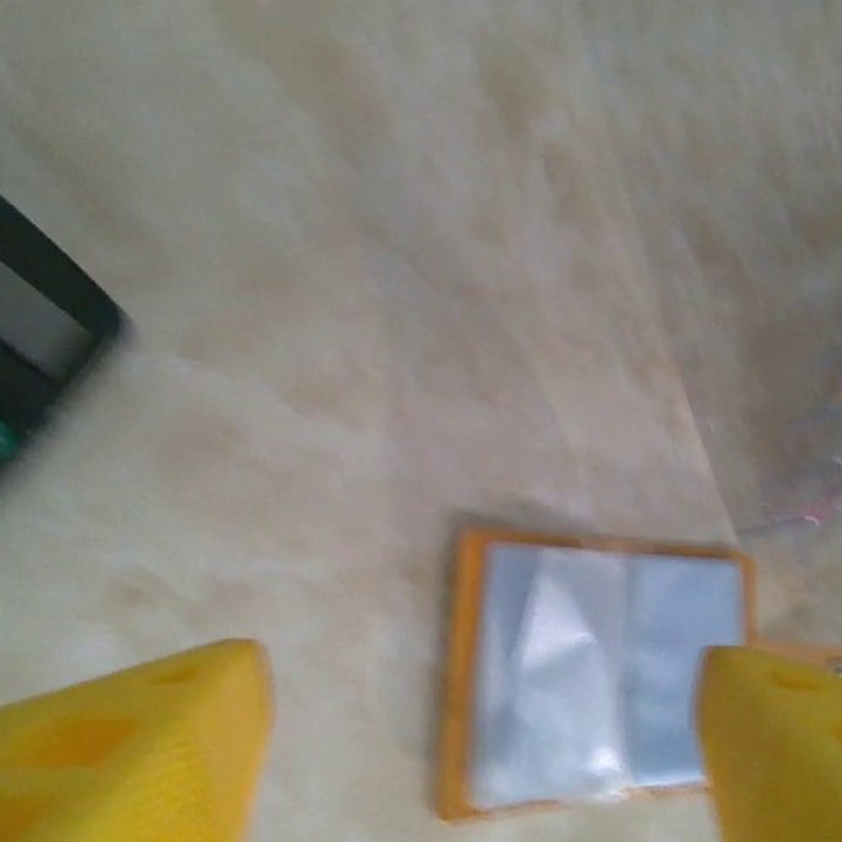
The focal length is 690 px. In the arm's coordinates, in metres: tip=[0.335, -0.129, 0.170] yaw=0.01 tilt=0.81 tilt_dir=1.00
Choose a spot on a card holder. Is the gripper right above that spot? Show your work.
Card holder: pixel (602, 676)
Going straight down, the gripper lands at: (244, 607)
Error right in the picture ≈ 0.142 m
Error up in the picture ≈ -0.030 m
Picture right, in the arm's axes = (cos(yaw), sin(yaw)) = (cos(0.01), sin(0.01)) = (1.000, 0.010)
Picture up, in the arm's axes = (-sin(yaw), cos(yaw)) = (-0.010, 1.000)
Move = error right * picture right + error up * picture up = 0.142 * (1.000, 0.010) + (-0.030) * (-0.010, 1.000) = (0.142, -0.029) m
Target = tip + move = (0.335, -0.129) + (0.142, -0.029) = (0.477, -0.158) m
Length of the move = sqrt(0.142^2 + (-0.029)^2) = 0.145 m
Lined up (within 0.02 m)? 0.145 >= 0.02, so no
